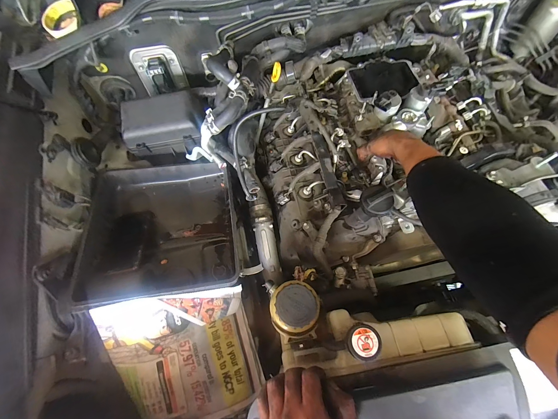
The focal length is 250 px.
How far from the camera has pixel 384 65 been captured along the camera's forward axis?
68.5cm

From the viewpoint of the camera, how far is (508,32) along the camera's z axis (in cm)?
75.4

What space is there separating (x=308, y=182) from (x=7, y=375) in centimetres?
62.3

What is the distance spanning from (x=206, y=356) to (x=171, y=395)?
0.10 m

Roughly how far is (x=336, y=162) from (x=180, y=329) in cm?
49.2

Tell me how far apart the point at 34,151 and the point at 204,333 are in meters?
0.51

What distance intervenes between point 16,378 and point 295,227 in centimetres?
52.8

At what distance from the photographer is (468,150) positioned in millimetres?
587

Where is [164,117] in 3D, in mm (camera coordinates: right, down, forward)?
(-267, -215, 587)

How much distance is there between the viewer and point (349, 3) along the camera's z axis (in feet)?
1.84

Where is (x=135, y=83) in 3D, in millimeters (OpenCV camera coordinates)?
(-418, -366, 729)

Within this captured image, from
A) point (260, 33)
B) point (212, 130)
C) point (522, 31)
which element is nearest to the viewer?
point (212, 130)

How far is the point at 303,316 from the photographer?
39.3cm

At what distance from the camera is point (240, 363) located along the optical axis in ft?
1.85

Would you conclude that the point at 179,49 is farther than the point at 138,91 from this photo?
No

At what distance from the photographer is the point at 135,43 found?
627mm

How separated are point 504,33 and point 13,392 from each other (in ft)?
4.60

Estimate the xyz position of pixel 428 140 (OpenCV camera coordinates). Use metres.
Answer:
(0.397, -0.185, 0.669)

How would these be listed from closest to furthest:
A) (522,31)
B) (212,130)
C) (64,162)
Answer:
(212,130) → (64,162) → (522,31)

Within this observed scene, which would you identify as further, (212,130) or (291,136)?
(291,136)

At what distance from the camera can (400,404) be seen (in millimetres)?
342

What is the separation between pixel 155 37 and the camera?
62.3cm

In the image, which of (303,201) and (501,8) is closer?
(303,201)
